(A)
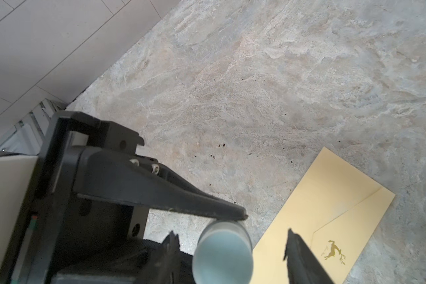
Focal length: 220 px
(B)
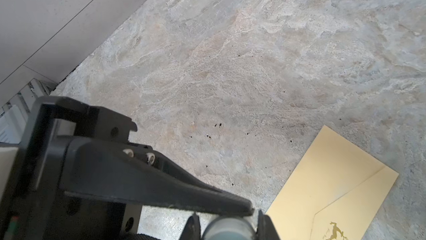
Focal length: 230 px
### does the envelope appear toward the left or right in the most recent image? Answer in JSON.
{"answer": "right"}

